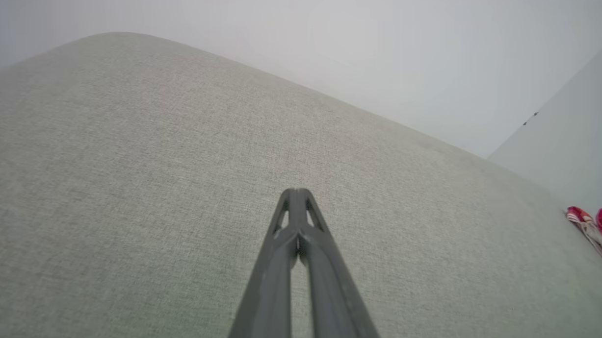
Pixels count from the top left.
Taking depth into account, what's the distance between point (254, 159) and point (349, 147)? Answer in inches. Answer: I get 4.7 in.
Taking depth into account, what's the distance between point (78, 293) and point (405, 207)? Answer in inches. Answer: I get 10.1 in.
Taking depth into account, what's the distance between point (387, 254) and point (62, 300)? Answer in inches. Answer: I get 8.4 in.
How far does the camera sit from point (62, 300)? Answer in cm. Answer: Looks like 11.8 cm.
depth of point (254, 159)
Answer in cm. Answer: Around 22.3 cm.
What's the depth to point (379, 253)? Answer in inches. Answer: Maybe 7.9 in.
